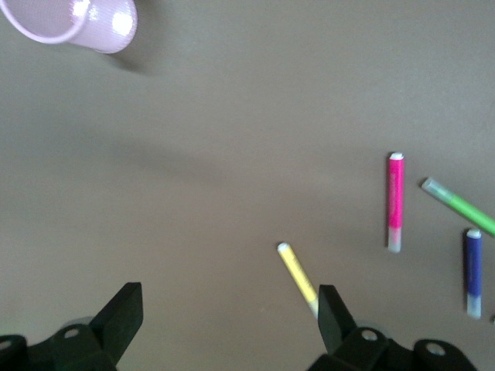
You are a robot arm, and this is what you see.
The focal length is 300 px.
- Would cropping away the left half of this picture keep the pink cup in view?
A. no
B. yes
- A
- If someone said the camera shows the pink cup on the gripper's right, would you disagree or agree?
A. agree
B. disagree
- B
